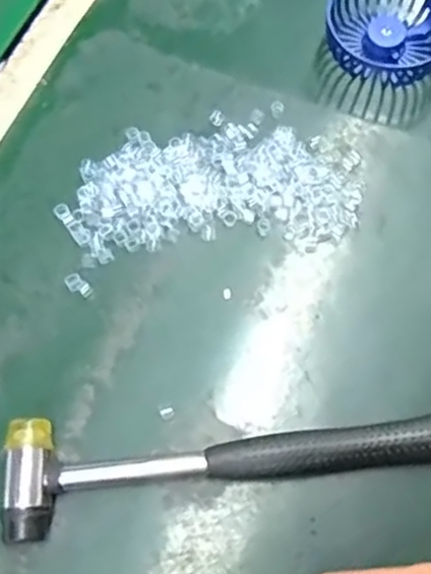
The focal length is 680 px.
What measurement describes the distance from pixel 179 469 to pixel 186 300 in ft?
0.334

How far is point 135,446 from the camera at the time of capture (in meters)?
0.384

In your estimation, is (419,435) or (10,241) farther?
(10,241)

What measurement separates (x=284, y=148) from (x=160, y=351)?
15.5 centimetres

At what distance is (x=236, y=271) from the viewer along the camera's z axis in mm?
419

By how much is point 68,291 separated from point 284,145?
0.167m

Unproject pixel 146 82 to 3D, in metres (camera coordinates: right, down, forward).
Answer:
(-0.047, -0.142, 0.469)

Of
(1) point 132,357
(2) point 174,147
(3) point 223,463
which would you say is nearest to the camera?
(3) point 223,463

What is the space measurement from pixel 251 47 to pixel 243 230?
14.7 cm

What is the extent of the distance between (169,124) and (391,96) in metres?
0.158

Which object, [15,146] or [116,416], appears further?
[15,146]

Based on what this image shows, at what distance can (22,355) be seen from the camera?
0.405 m

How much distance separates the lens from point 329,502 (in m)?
0.371

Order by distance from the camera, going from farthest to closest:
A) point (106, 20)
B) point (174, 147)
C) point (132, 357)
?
1. point (106, 20)
2. point (174, 147)
3. point (132, 357)

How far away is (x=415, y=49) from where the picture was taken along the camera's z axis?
462 millimetres

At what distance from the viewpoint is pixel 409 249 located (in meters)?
0.422

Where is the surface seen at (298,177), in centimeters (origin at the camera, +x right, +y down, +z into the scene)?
(5.4, -7.2, 43.5)

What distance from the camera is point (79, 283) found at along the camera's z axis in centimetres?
41.8

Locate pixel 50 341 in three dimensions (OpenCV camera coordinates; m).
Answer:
(-0.095, 0.031, 0.408)

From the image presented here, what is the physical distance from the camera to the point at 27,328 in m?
0.412

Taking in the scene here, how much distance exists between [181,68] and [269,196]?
0.120 meters

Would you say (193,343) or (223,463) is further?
(193,343)

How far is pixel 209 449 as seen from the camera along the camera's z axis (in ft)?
1.210
